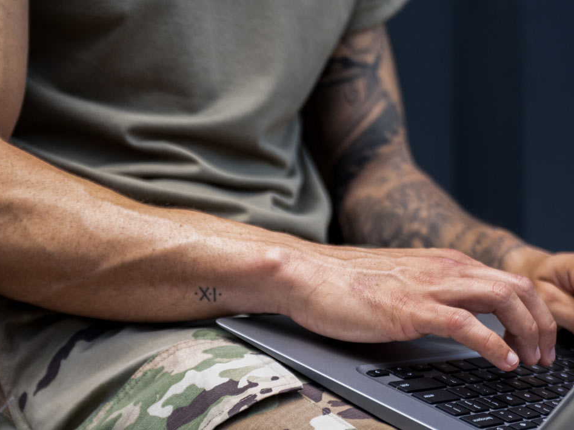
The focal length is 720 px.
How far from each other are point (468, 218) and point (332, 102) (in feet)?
1.00

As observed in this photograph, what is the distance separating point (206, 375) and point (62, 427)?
0.17 m

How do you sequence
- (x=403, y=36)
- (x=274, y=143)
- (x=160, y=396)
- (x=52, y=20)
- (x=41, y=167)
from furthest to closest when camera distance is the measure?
(x=403, y=36) → (x=274, y=143) → (x=52, y=20) → (x=41, y=167) → (x=160, y=396)

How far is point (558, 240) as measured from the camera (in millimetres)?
1488

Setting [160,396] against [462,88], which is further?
[462,88]

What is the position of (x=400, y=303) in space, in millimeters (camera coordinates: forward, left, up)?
(554, -89, -69)

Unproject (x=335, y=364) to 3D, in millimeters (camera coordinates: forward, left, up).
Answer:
(548, -38, -115)

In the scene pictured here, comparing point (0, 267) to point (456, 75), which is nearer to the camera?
point (0, 267)

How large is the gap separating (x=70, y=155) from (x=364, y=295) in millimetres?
416

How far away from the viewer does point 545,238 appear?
1512 millimetres

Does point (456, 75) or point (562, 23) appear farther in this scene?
point (456, 75)

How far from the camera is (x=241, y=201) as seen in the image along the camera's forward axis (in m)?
0.83

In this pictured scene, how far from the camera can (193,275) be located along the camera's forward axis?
2.04ft

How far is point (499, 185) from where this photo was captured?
1612 mm

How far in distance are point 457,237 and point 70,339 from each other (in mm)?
578

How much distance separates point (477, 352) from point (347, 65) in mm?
732

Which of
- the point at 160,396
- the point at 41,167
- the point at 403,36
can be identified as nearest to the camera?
the point at 160,396

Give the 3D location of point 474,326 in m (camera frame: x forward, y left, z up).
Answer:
(0.52, -0.14, -0.08)

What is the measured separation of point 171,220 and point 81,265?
85mm

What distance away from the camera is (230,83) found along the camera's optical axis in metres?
0.89

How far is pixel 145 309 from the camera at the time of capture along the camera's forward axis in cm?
64

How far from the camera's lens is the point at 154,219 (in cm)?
64

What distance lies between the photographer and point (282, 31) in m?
0.93
